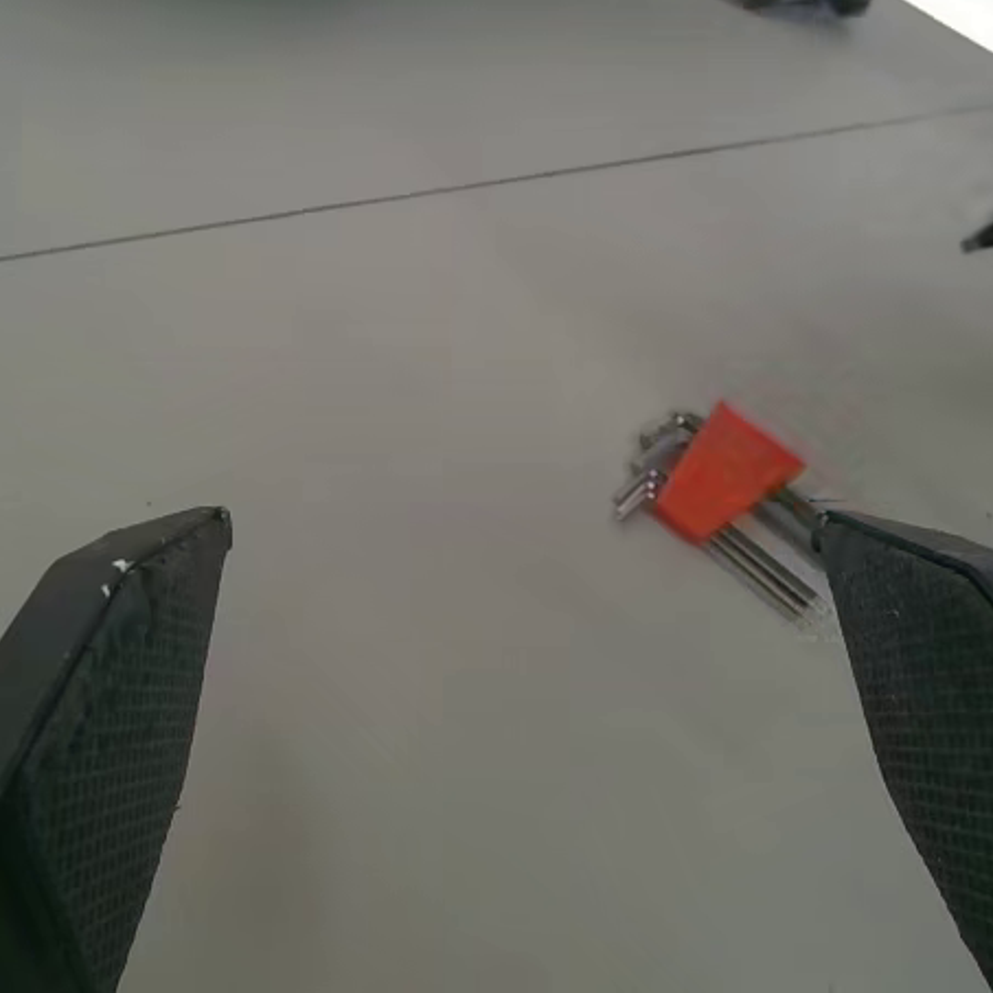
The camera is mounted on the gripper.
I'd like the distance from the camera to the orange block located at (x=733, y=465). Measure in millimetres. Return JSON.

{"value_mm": 225}

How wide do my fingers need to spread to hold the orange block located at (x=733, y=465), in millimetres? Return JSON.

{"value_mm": 22}

